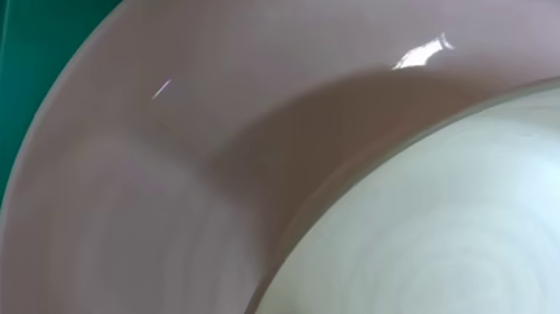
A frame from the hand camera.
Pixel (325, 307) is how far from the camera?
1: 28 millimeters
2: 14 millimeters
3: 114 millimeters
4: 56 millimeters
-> 3
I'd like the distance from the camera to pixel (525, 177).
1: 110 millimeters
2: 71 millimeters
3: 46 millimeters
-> 1
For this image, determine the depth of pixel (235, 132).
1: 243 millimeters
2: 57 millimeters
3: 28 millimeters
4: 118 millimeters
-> 4
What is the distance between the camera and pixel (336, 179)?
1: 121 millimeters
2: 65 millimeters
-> 1
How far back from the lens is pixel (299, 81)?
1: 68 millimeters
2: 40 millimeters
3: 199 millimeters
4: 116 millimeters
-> 4
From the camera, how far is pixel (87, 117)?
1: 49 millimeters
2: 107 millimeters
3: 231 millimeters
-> 2
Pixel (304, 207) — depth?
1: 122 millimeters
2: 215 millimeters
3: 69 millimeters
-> 1
